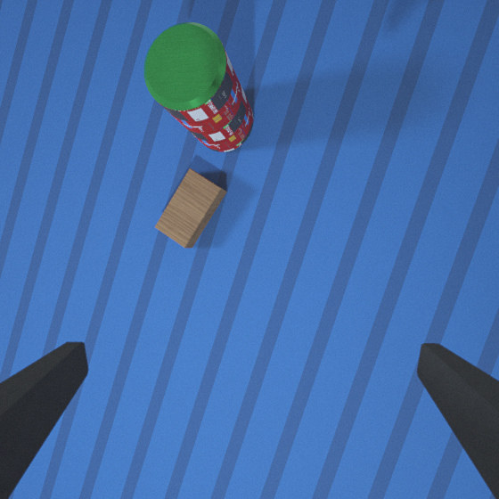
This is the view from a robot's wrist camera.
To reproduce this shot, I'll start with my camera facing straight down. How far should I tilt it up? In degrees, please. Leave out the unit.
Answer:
11
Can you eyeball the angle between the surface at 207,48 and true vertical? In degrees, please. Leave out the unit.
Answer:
90
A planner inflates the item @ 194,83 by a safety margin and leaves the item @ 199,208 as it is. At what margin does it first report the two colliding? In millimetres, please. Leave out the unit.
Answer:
29
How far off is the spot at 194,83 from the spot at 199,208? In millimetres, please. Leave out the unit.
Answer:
131
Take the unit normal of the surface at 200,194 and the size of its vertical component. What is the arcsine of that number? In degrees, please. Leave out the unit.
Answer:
90
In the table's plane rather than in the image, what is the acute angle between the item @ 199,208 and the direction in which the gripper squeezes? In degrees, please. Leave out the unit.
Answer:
57
